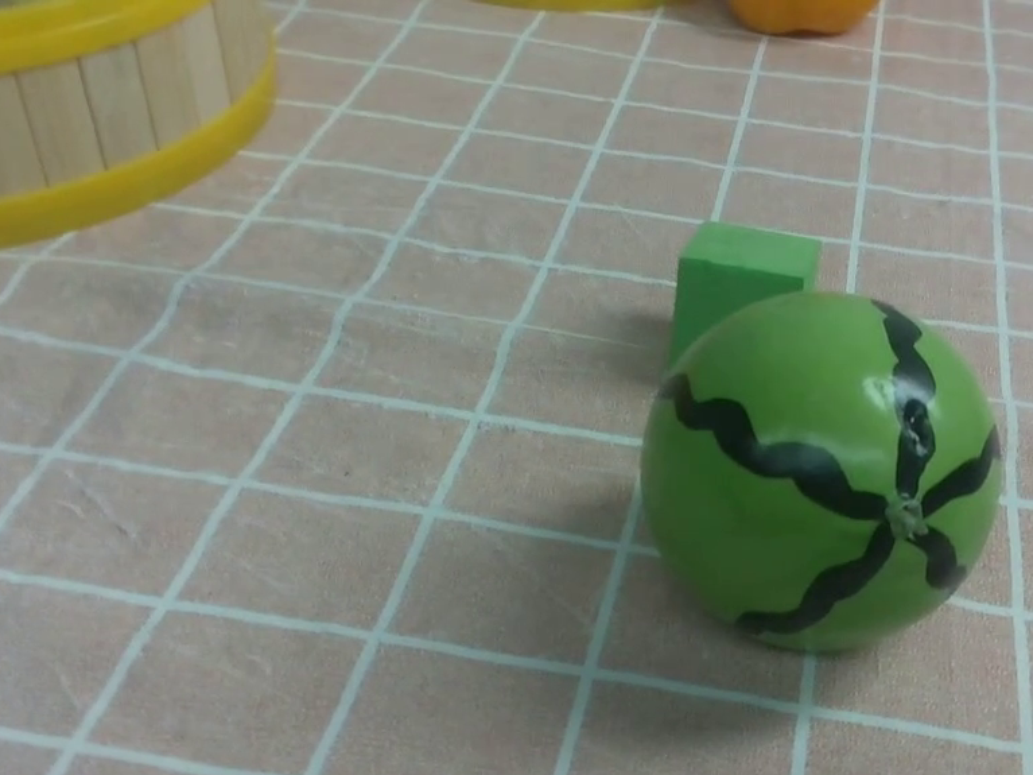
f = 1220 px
- Hooking the green watermelon ball and towing it rightward across the picture would take it which way, toward the centre or away from the centre?
= away from the centre
- Which direction, left or right, would you tug the green watermelon ball to get it farther from the middle of the image?
= right
